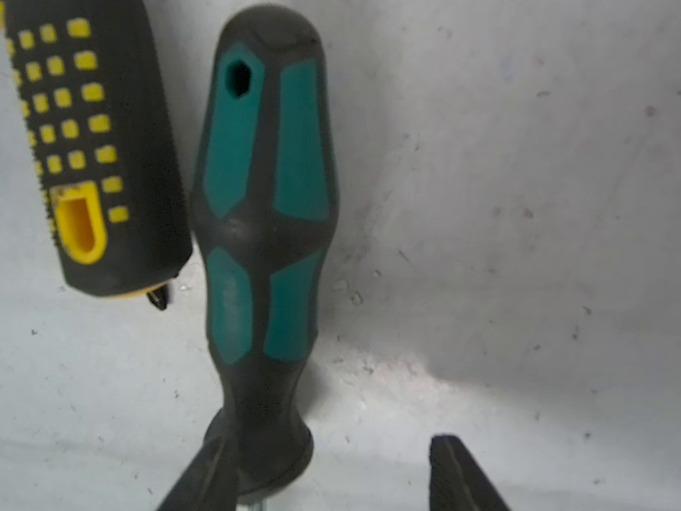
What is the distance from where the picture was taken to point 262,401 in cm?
9.6

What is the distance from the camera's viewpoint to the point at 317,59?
7.4 cm

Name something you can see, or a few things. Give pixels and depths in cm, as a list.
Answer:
- green screwdriver [264,198]: 7.7 cm
- yellow-dotted screwdriver [90,142]: 8.2 cm

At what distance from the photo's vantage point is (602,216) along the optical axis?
93mm

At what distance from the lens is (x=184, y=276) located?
0.386ft

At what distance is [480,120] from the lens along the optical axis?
3.59 inches

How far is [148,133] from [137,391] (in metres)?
0.08

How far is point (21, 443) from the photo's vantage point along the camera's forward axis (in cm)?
15.0

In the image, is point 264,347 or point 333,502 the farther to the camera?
point 333,502

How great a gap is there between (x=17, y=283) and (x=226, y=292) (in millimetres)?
84

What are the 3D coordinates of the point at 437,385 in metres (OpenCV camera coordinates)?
(0.024, 0.030, 0.114)

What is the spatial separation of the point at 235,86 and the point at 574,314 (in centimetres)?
8.6

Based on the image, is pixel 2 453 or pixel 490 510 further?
pixel 2 453

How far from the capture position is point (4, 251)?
126 mm

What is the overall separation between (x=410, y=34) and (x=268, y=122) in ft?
0.12

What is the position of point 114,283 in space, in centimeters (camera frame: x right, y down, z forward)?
(-4.6, 0.5, 9.0)

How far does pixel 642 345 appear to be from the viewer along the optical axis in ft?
0.33

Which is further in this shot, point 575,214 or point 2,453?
point 2,453
